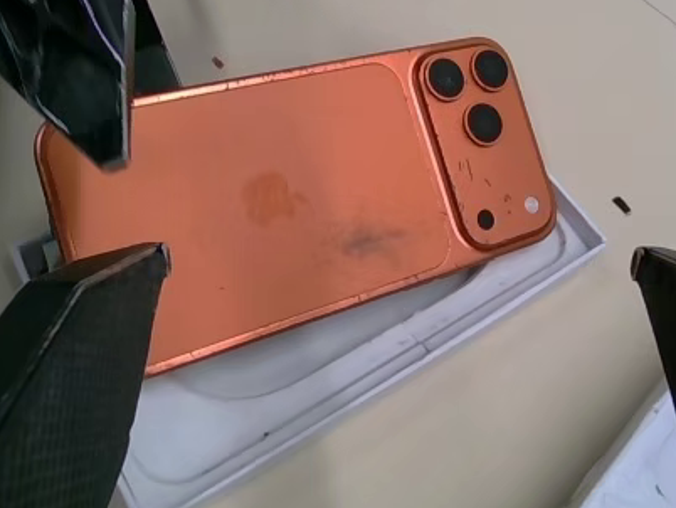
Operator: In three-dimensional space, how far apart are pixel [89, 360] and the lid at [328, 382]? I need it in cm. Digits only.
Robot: 15.1
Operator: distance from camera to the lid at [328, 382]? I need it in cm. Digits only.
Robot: 22.2
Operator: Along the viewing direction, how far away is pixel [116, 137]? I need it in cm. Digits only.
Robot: 10.8
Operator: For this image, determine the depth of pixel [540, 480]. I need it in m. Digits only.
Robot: 0.216
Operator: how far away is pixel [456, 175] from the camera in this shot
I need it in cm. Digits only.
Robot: 22.8
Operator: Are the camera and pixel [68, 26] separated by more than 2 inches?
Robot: Yes.
